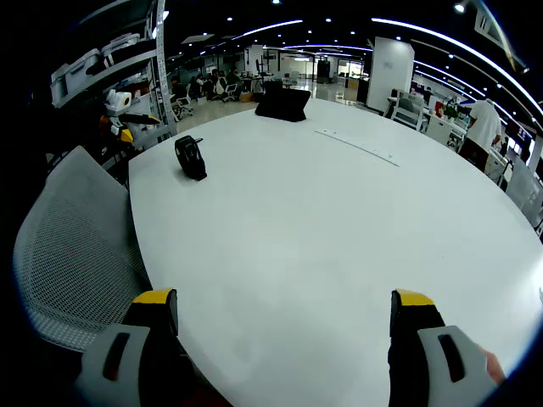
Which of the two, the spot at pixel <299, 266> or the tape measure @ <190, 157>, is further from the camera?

tape measure @ <190, 157>

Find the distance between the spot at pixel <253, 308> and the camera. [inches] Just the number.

7.3

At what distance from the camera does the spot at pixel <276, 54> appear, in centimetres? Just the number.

434.2

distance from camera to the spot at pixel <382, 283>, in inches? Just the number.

7.7

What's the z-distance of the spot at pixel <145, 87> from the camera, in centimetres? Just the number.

83.9

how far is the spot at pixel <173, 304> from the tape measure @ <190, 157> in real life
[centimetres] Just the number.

33.6

